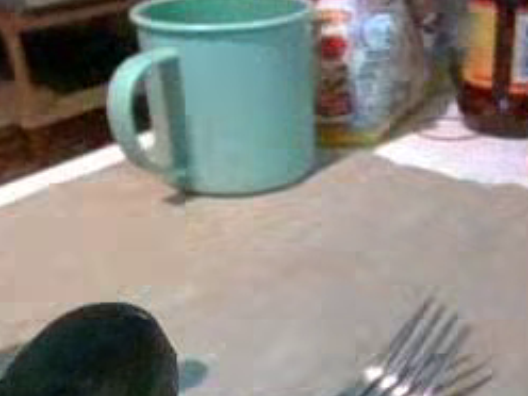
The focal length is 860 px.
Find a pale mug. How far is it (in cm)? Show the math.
Position in the image: (222, 67)
Edge pixels: (109, 93), (314, 93)
Apparent size = 314 - 109 = 205 px
Actual size ≈ 9.1 cm
Depth = focal length × actual size / apparent size = 860 × 9.1 / 205 = 38.2 cm
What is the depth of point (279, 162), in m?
0.39
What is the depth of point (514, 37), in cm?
44.0
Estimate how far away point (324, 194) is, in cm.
39.5
